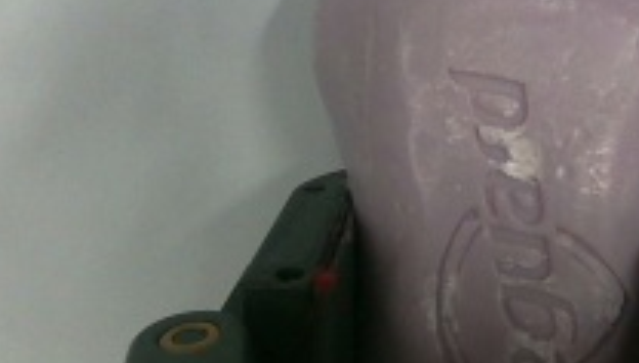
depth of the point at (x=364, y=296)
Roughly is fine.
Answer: Depth: 8 centimeters.
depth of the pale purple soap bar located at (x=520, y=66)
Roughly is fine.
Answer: Depth: 7 centimeters.
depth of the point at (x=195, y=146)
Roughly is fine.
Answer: Depth: 12 centimeters.
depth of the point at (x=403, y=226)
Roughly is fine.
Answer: Depth: 7 centimeters.
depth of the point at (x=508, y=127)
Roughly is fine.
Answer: Depth: 7 centimeters.
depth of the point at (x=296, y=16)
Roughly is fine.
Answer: Depth: 11 centimeters.
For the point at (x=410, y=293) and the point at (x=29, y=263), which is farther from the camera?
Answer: Farther: the point at (x=29, y=263)
